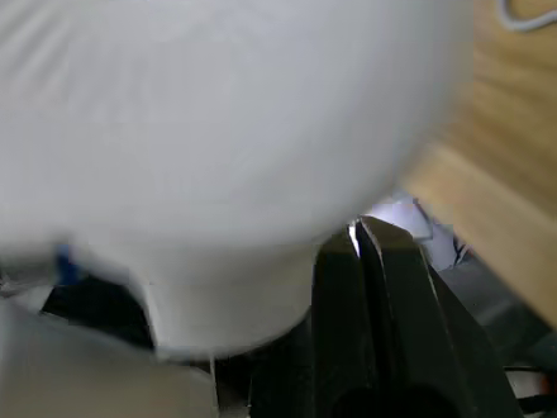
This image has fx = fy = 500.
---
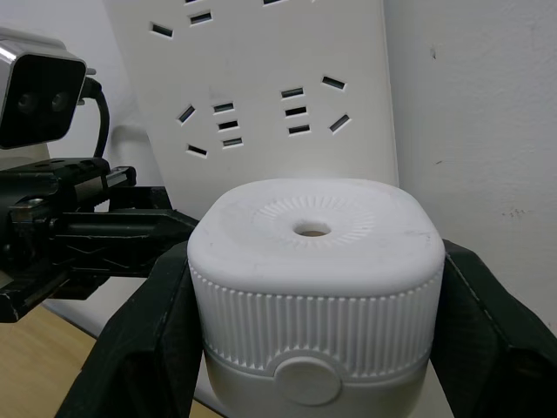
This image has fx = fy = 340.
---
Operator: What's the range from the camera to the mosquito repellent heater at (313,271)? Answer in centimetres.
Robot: 6.3 centimetres
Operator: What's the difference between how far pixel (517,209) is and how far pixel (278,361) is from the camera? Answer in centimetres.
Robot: 7.6 centimetres
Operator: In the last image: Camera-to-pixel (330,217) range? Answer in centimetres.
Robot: 8.7 centimetres
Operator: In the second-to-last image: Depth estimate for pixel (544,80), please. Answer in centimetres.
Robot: 32.6 centimetres
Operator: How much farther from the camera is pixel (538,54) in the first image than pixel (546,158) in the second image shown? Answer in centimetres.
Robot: 20.2 centimetres
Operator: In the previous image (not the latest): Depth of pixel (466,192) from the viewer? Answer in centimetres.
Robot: 37.8 centimetres
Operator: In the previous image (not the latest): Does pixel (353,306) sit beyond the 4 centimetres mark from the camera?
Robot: Yes
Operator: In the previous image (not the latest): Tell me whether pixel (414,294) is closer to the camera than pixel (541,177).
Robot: Yes
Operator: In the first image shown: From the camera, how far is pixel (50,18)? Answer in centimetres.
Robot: 4.5 centimetres
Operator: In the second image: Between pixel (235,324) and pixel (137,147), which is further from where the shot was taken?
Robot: Pixel (137,147)
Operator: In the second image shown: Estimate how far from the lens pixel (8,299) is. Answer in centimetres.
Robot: 11.3 centimetres
